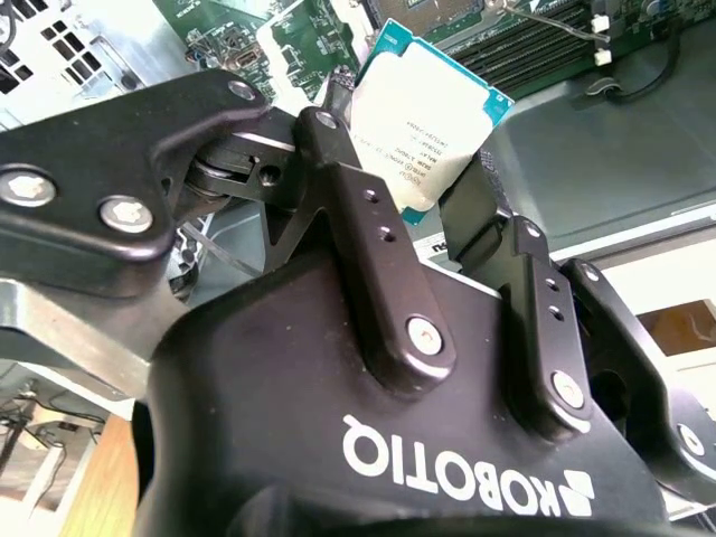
Question: Can you tell how far point (498, 166) is from the camera? Give it in meters. Roughly is fine. Reply in plain English.
Answer: From where the picture was taken, point (498, 166) is about 0.27 m away.

Question: So how far away from us is point (138, 115) in this picture? Give it in meters. Roughly is fine. Reply in plain English.
Answer: Looking through the camera, point (138, 115) is about 0.07 m away.

Question: In three-dimensional space, how far apart are point (505, 420) and point (677, 446)? Give it in meters. Roughly is fine. Reply in plain English.
Answer: Between point (505, 420) and point (677, 446), the distance is 0.04 m.

